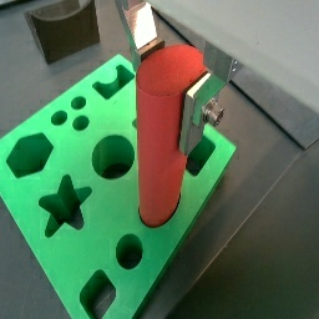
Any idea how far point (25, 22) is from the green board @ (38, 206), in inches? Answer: 16.8in
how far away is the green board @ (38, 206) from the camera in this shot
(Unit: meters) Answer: 0.208m
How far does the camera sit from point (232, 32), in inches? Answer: 2.8in
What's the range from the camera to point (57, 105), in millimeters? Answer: 276mm
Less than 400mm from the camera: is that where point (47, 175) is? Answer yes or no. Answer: Yes
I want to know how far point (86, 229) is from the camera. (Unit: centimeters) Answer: 20.0cm
